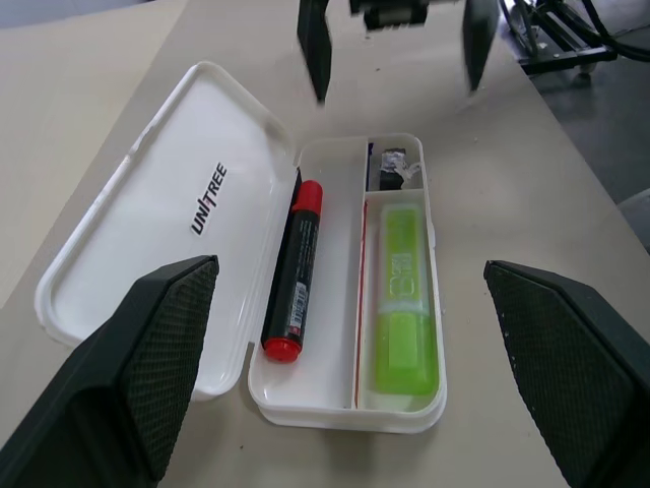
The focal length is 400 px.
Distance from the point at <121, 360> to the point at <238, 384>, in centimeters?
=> 14.5 centimeters
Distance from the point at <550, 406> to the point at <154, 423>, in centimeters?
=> 7.0 centimeters
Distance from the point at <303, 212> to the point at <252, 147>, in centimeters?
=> 5.3 centimeters
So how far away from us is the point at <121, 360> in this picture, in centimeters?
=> 5.9 centimeters
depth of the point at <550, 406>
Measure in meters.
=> 0.073 meters
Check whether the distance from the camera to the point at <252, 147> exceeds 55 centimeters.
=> no
